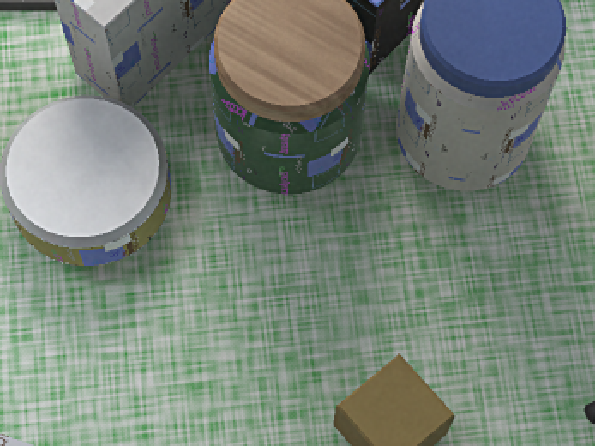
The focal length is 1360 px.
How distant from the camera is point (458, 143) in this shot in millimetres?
675

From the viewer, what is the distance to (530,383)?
2.273 ft

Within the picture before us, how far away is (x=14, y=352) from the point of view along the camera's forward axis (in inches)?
27.42

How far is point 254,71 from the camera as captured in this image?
2.121 ft

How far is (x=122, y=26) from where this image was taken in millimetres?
676

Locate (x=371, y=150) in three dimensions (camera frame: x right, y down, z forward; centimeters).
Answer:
(4.0, -4.0, 74.1)

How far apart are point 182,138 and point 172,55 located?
0.04 metres

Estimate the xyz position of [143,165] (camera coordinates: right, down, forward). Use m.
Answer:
(-0.078, -0.029, 0.698)

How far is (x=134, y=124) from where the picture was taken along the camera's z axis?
707 mm

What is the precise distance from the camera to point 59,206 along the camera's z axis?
0.69m

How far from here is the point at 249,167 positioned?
2.316ft
